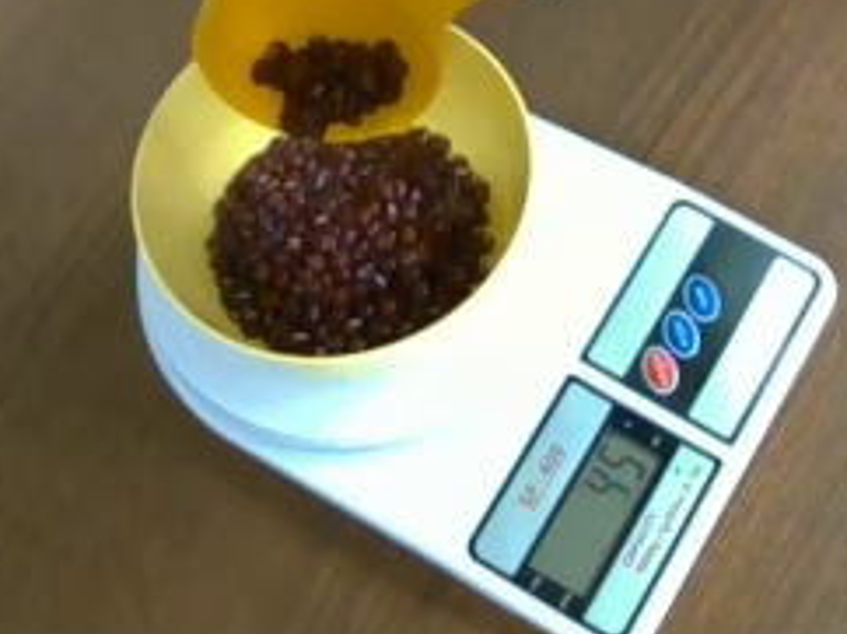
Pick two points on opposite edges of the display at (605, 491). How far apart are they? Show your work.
True size ≈ 5.0 cm
Endpoints: (557, 579), (633, 442)
Apparent size = sqrt((633 - 557)^2 + (579 - 442)^2) = 157 px
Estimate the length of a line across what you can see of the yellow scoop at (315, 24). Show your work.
True size ≈ 6.5 cm
Endpoints: (197, 26), (449, 22)
Apparent size = sqrt((449 - 197)^2 + (26 - 22)^2) = 252 px
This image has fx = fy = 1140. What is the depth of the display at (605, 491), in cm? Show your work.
Distance = focal length * true size / apparent size = 1140 * 5.0 / 157 = 36.3 cm
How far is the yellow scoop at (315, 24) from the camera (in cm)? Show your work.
Distance = focal length * true size / apparent size = 1140 * 6.5 / 252 = 29.4 cm
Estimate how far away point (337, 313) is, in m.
0.356
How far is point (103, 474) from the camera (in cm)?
40.1
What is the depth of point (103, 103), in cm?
45.2
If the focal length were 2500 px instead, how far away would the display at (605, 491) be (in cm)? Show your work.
Distance = focal length * true size / apparent size = 2500 * 5.0 / 157 = 79.6 cm
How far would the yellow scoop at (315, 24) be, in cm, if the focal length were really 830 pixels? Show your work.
Distance = focal length * true size / apparent size = 830 * 6.5 / 252 = 21.4 cm
